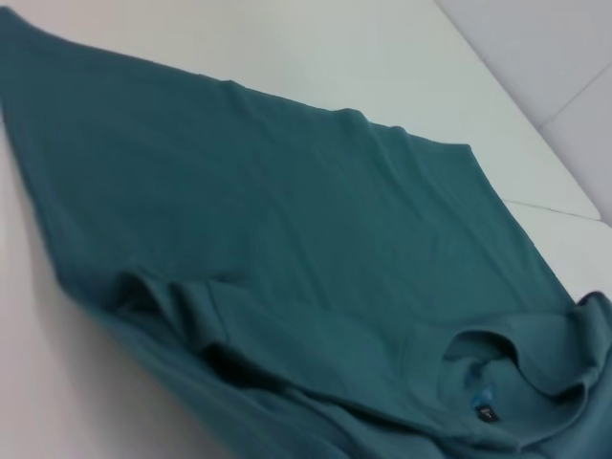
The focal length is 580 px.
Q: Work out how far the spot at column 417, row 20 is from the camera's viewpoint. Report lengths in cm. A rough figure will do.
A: 99 centimeters
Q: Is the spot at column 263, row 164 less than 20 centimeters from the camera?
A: Nope
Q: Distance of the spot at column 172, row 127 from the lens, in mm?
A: 409 millimeters
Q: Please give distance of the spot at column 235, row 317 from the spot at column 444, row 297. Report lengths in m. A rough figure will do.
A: 0.21 meters
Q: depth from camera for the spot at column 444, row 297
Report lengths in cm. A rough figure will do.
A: 47 centimeters
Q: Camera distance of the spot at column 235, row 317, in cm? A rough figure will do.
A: 32 centimeters
